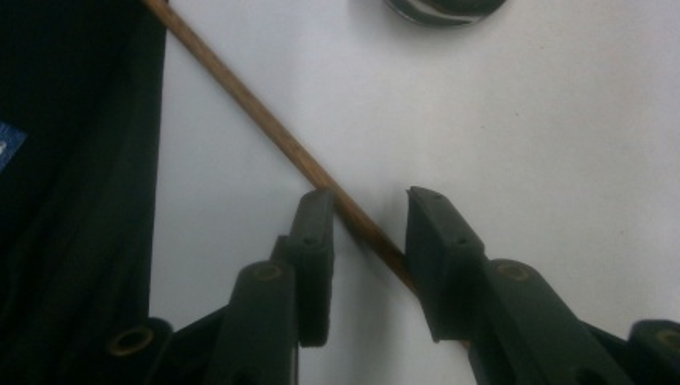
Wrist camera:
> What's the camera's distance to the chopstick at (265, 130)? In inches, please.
4.4 in.
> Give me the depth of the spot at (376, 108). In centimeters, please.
11.4 cm.
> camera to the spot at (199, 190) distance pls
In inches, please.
4.4 in.
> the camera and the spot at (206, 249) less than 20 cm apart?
Yes.
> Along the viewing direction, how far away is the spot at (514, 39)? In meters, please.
0.114 m.
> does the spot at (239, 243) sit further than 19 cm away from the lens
No.
